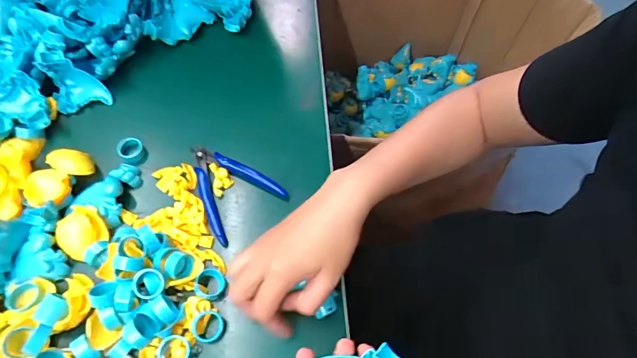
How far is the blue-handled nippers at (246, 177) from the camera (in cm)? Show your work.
Edges: (193, 150), (289, 198)
Actual size ~ 11.0 cm
Size in the image = sqrt((289 - 193)**2 + (198 - 150)**2) = 107 px
Focal length ~ 390 px
Distance = focal length * actual size / size in the image = 390 * 11.0 / 107 = 40.1 cm
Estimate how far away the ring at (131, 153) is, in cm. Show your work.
Edges: (116, 151), (146, 151)
Actual size ~ 3.2 cm
Size in the image = 146 - 116 = 30 px
Distance = focal length * actual size / size in the image = 390 * 3.2 / 30 = 41.6 cm
